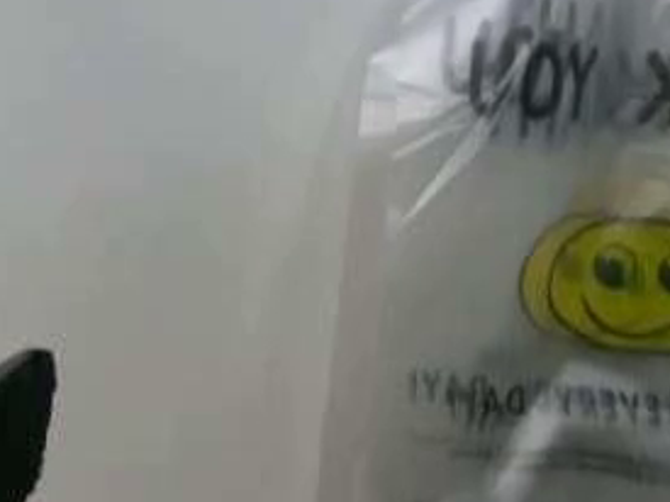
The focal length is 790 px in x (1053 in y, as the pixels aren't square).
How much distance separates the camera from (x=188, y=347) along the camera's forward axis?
0.481m

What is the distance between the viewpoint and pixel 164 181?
1.508ft

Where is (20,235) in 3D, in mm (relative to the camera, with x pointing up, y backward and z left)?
(7, -454, 182)

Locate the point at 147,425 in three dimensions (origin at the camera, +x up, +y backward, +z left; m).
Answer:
(-0.082, -0.488, 0.118)

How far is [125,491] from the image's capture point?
19.47 inches

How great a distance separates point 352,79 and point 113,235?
153mm

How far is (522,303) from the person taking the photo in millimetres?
464

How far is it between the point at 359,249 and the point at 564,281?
0.126 m

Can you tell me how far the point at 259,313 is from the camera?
1.584ft

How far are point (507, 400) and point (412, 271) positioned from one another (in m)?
0.091

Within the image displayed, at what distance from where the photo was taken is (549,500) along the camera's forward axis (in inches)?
18.77

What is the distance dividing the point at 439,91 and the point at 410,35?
28 millimetres

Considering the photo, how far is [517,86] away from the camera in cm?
43.4

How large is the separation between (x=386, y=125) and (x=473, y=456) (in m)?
0.158

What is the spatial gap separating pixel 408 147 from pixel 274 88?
0.083 meters

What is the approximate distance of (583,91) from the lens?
1.492 ft

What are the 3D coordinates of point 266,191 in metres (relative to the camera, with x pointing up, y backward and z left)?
(0.025, -0.469, 0.040)

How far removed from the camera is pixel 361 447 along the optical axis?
0.454 m
